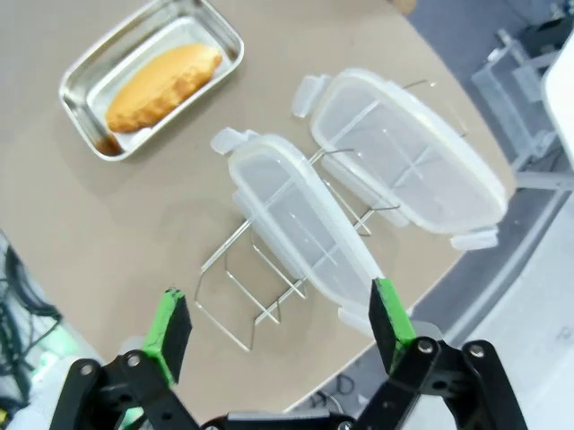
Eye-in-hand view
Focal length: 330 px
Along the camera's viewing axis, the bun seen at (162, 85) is 11.7 inches out.
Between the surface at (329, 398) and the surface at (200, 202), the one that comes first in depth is the surface at (200, 202).
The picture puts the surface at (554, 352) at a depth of 31.9 inches.
